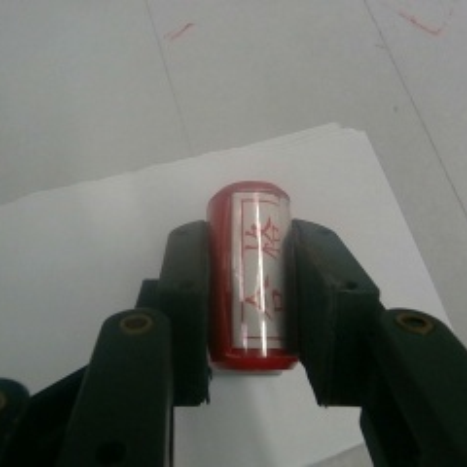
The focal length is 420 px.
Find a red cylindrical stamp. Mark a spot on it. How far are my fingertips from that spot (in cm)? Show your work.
Where the fingertips would meet: pixel (244, 265), depth ≈ 11.2 cm
Red cylindrical stamp: pixel (248, 211), depth ≈ 9.7 cm
Ahead = object depth − fingertip depth = 9.7 − 11.2 = -1.5 cm
Right of the fingertips ≈ 0.0 cm
Down from the fingertips ≈ -1.4 cm
Straight-line distance = √(ahead² + right² + down²) = √((-1.5)² + 0.0² + (-1.4)²) = 2.1 cm
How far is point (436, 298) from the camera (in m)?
0.143
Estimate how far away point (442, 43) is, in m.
0.176
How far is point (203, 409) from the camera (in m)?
0.126
